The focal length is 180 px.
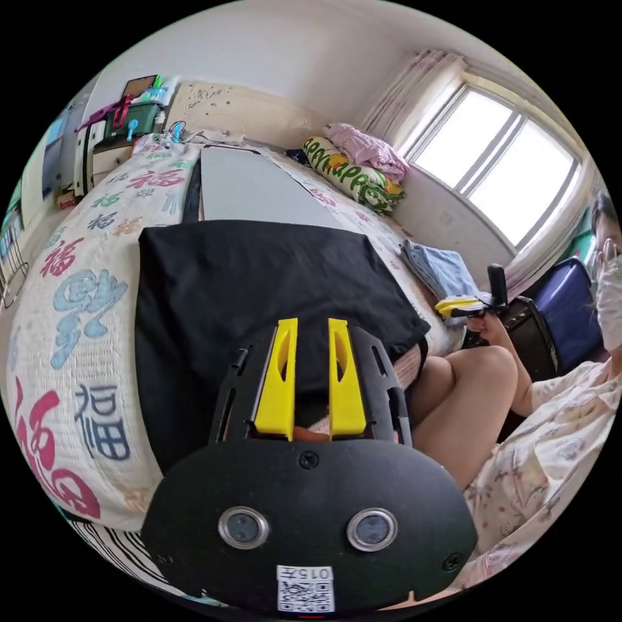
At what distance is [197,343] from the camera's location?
8.21 inches

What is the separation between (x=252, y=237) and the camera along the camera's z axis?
0.369 metres

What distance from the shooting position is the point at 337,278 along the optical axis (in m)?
0.433

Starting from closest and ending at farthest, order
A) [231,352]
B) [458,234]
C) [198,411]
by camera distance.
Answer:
[198,411] < [231,352] < [458,234]

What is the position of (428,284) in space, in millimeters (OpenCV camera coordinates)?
(539, -152, 744)

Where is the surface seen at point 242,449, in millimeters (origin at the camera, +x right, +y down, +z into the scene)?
(-23, 43, 47)

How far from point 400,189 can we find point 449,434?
6.776ft

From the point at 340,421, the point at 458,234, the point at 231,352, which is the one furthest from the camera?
the point at 458,234

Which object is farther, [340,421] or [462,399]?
[462,399]

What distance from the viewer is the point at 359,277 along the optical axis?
19.00 inches

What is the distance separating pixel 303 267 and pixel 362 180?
1391mm

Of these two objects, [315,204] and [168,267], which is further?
[315,204]

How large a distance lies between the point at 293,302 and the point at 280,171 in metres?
1.073

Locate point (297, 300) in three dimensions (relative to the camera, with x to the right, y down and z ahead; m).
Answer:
(-0.031, -0.030, 0.335)

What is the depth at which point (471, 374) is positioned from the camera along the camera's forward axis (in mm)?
373

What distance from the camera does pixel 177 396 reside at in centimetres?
17.3

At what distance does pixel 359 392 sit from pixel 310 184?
1323mm

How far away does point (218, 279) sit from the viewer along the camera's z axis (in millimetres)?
279

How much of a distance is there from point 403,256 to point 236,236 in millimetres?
851

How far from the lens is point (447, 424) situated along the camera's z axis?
311 millimetres

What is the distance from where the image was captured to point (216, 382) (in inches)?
7.73

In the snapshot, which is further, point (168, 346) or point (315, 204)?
point (315, 204)

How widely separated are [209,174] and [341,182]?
3.926ft
